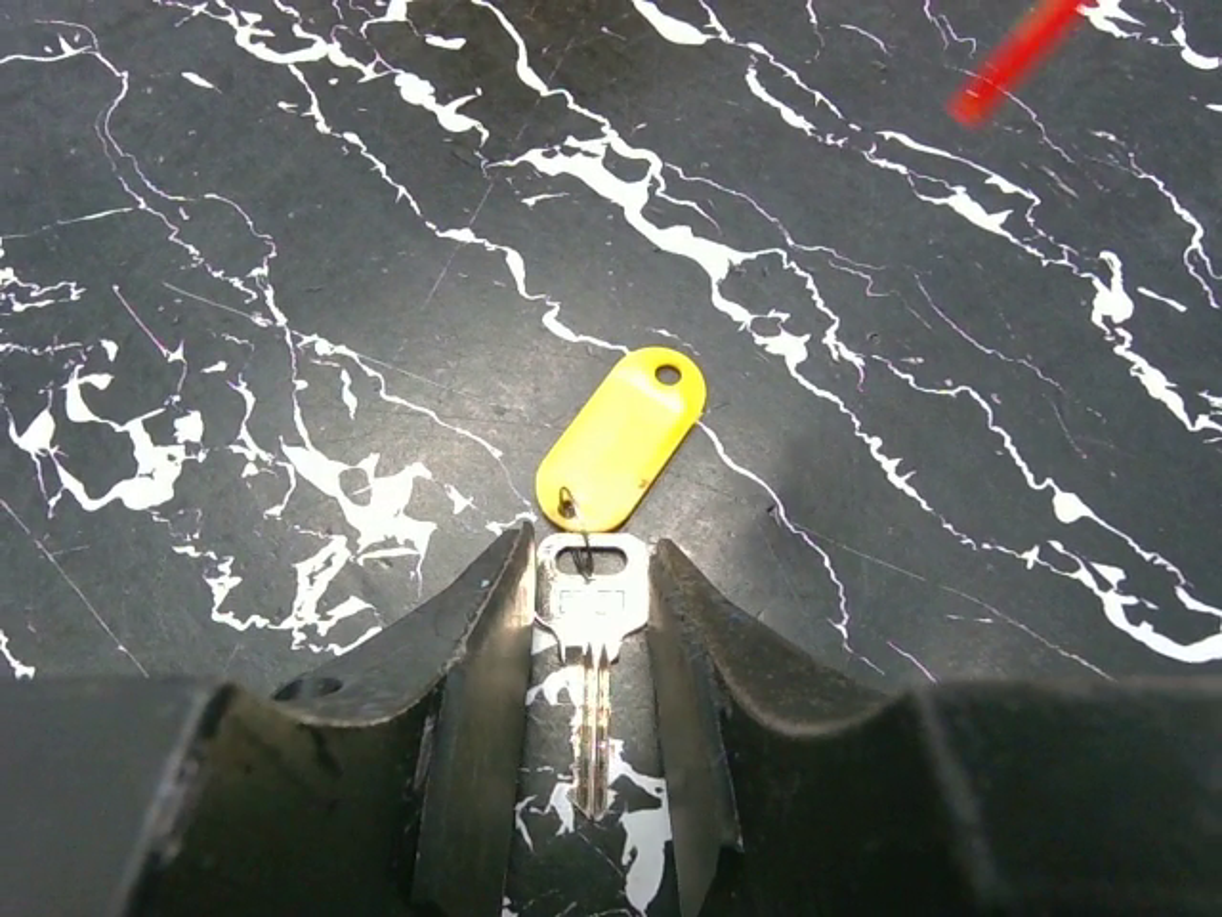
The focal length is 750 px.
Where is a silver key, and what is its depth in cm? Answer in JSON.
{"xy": [592, 610], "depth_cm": 15.1}
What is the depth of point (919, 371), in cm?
17.2
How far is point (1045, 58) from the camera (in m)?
0.21
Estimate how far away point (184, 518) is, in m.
0.16
